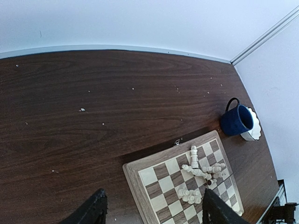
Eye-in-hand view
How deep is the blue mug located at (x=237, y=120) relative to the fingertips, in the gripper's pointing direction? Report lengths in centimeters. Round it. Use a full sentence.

Only counting the approach direction, the blue mug located at (x=237, y=120) is forward of the fingertip plane by 32 cm.

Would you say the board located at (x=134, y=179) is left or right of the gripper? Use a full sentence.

With the gripper as reference, the board located at (x=134, y=179) sits to the left.

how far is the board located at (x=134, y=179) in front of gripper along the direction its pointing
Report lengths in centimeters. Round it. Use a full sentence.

Along the gripper's pointing direction, the board located at (x=134, y=179) lies ahead of the fingertips by 15 cm.

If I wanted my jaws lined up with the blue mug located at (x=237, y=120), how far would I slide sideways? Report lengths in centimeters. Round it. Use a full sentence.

I need to move sideways to line up with the blue mug located at (x=237, y=120), and the move is 25 cm right.

